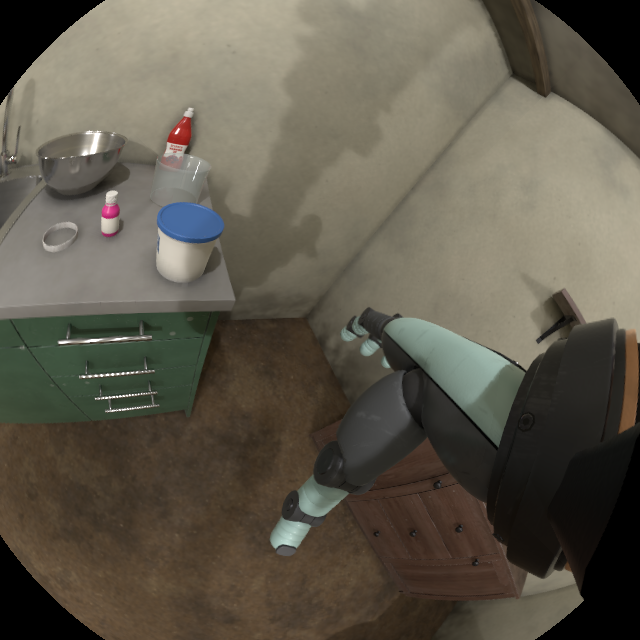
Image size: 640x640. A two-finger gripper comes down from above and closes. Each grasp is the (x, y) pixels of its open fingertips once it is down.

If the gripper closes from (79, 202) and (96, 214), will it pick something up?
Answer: No

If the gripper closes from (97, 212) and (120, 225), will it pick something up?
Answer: No

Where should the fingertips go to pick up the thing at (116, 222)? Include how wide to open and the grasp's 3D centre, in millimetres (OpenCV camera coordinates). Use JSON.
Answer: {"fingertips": [[99, 203], [121, 215]], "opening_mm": 72, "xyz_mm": [-378, -199, 262]}

